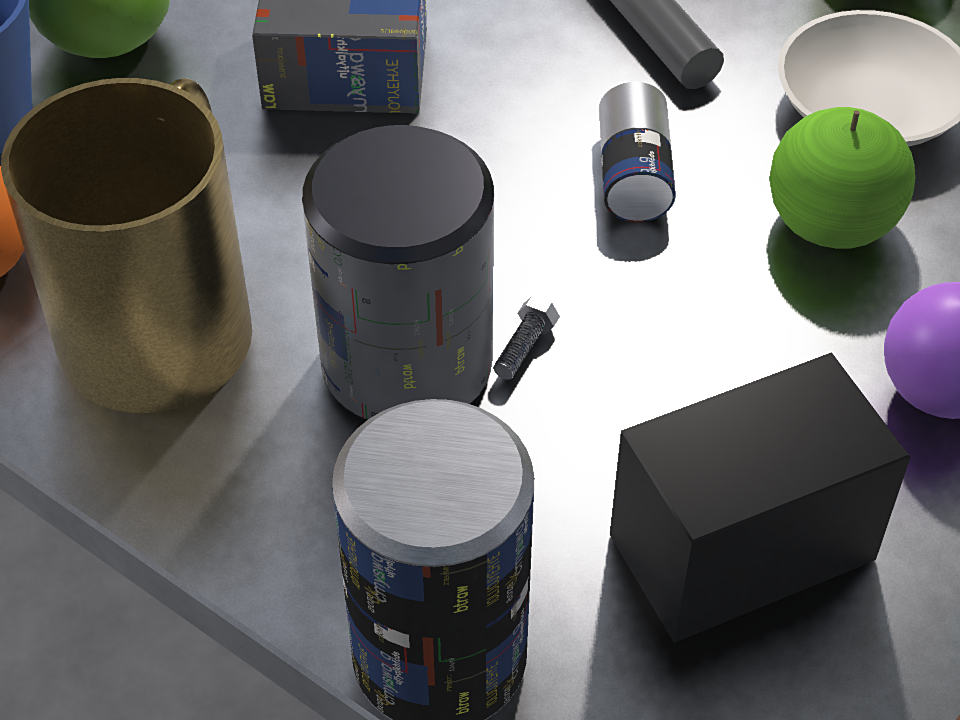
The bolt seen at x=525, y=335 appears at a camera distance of 73.1 centimeters.
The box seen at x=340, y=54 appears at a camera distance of 80.7 centimeters.
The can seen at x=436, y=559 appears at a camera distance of 53.3 centimeters.
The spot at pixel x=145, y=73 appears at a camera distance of 85.4 centimeters.
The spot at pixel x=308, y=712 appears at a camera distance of 149.0 centimeters.
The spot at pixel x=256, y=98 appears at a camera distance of 84.3 centimeters.
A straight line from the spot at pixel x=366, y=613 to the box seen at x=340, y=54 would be 32.9 centimeters long.
